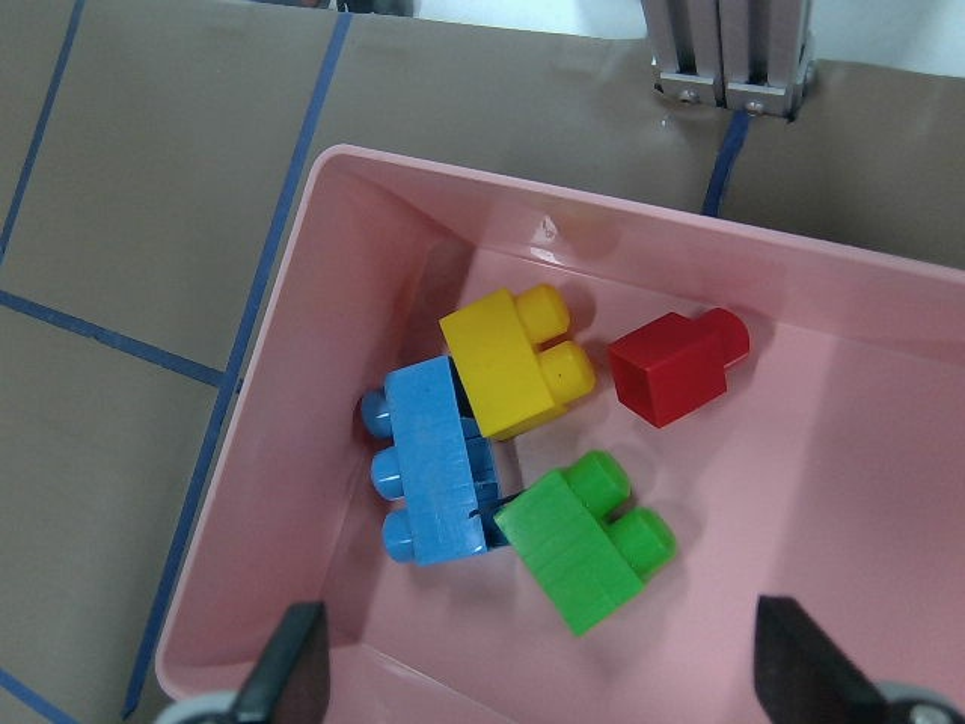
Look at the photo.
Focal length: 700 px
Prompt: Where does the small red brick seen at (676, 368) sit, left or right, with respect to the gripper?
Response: right

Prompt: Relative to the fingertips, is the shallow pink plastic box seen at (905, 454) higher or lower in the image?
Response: Higher

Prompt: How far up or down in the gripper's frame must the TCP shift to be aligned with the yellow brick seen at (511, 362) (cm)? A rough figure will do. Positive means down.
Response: -4

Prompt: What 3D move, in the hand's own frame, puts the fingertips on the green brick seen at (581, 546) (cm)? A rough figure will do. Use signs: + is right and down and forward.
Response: 3, 4, 14

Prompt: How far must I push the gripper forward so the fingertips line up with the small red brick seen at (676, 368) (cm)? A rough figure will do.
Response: 14

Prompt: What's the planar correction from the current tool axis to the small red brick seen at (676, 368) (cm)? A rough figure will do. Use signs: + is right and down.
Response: 7, -4

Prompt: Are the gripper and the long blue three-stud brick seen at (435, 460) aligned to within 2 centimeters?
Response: No

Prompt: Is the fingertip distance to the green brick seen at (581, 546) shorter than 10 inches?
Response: Yes

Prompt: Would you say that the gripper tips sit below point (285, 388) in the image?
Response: Yes

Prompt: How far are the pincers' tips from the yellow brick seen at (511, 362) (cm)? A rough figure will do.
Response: 18

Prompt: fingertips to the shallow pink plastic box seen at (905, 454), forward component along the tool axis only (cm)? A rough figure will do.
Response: 14

